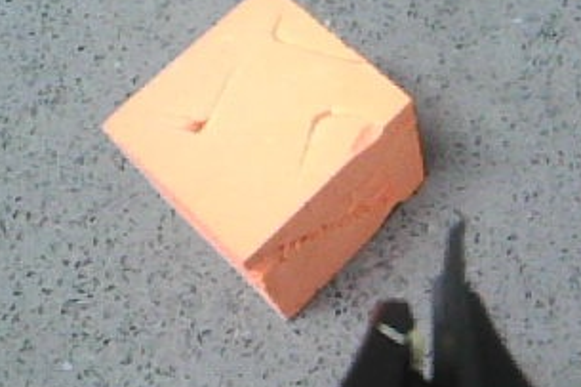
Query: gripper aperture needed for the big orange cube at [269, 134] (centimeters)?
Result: Approximately 7.9cm.
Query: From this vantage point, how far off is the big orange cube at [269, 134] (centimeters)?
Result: Approximately 25.2cm.
